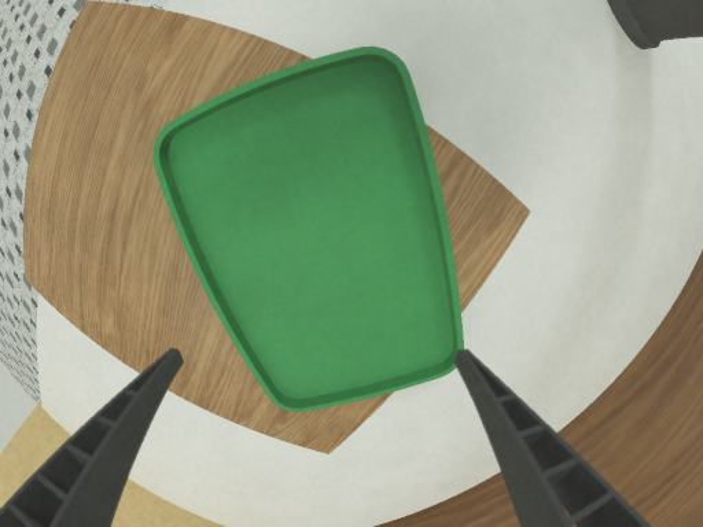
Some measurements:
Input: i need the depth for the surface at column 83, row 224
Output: About 14.8 centimeters
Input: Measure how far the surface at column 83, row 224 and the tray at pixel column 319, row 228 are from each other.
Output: About 20.0 centimeters
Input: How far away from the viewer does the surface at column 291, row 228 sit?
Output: About 16.0 centimeters
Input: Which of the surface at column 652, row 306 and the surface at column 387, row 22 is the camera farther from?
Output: The surface at column 652, row 306
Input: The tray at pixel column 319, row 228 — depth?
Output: About 16.1 centimeters
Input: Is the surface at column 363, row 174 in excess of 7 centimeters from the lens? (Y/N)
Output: Y
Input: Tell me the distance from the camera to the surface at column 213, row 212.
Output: About 15.3 centimeters
